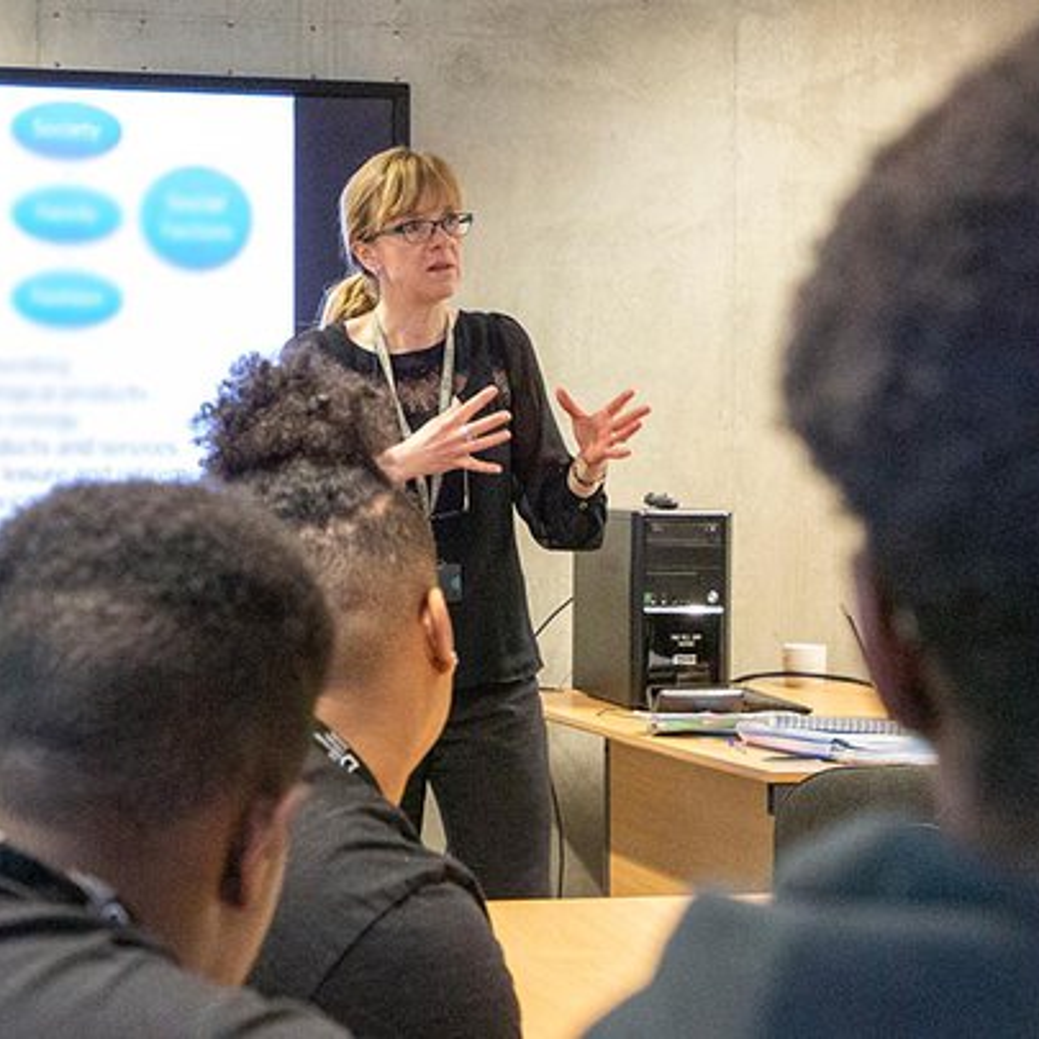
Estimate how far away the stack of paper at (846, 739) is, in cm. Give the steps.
Edges: (734, 734), (927, 745)
Real size ~ 35.4 cm
Size in pixels = sqrt((927 - 734)**2 + (745 - 734)**2) = 193 px
Focal length ~ 1750 px
Depth = focal length * real size / size in pixels = 1750 * 35.4 / 193 = 321.0 cm
